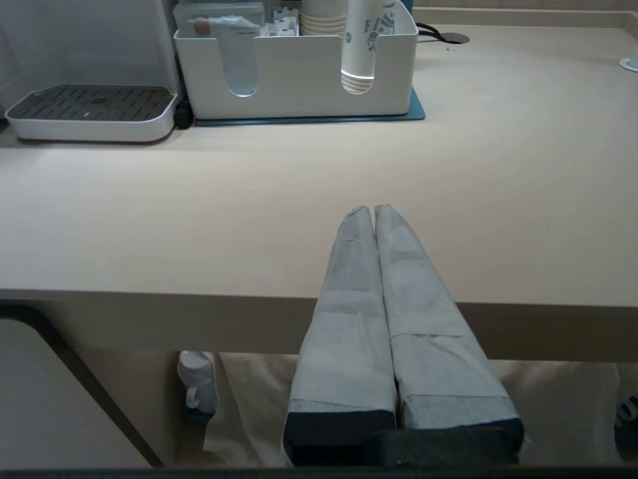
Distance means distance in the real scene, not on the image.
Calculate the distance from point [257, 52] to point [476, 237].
It comes to 12.6 inches.
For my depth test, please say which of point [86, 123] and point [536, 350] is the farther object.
Point [86, 123] is more distant.
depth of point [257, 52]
It's about 19.8 inches away.
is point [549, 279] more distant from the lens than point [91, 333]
no
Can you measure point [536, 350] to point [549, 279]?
Just about 2.9 inches.
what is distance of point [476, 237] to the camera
Point [476, 237] sits about 15.7 inches away.
